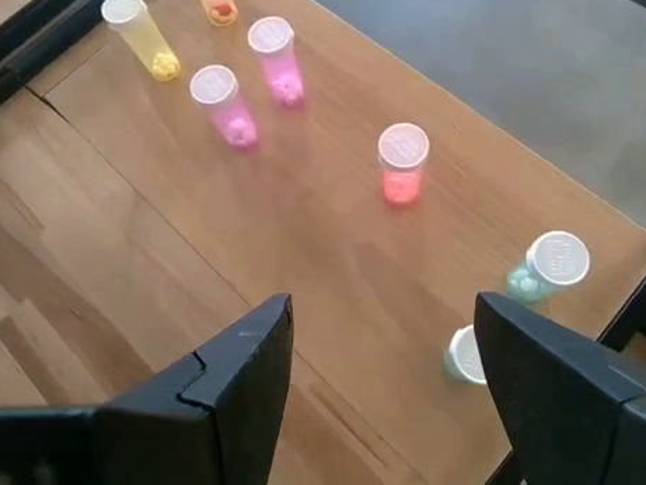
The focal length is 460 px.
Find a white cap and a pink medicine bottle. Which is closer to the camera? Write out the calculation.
White cap: at (558, 260), depth ≈ 21.2 cm
Pink medicine bottle: at (402, 143), depth ≈ 23.8 cm
Depths: 21.2 < 23.8
Closer: white cap
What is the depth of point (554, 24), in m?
1.470
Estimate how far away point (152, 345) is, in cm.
42.5
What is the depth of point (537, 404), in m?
0.079
